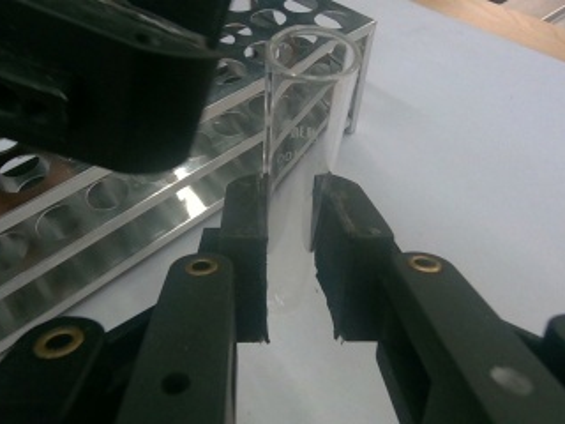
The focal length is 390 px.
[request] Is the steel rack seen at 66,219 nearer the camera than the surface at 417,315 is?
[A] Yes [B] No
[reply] [B]
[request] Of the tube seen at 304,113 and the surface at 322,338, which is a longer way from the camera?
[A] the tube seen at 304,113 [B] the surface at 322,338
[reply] [B]
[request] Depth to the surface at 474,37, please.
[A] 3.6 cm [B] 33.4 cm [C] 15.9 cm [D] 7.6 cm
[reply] [B]
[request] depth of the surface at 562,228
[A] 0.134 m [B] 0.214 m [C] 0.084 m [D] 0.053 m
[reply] [B]
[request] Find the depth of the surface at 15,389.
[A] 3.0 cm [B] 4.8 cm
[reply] [B]
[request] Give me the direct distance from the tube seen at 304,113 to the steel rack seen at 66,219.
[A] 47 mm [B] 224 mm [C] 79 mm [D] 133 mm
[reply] [D]
